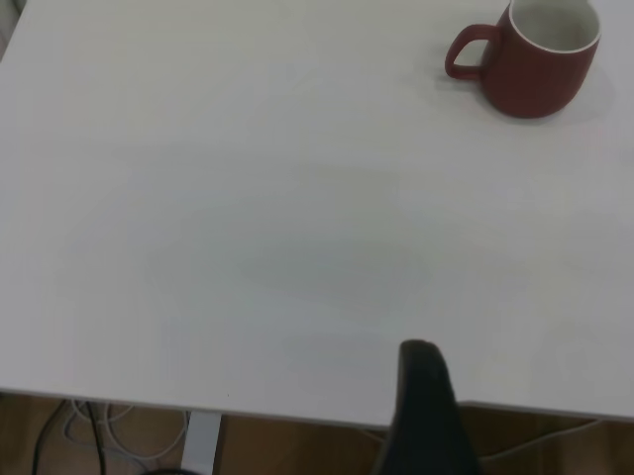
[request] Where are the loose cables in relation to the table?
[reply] The cables are on the floor, below the near edge of the table.
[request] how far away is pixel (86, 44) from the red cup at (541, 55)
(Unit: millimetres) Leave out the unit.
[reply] 409
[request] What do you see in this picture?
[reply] A dark red mug with a pale interior sits near the far right of a mostly empty white table, with a dark gripper part at the bottom and cables on the brown floor below.
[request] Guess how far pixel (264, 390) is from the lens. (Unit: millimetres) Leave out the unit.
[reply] 447
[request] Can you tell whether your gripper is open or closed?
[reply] No, it isn't clear.
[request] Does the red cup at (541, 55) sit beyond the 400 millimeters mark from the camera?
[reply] yes
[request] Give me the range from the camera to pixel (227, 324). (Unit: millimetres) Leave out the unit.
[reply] 467
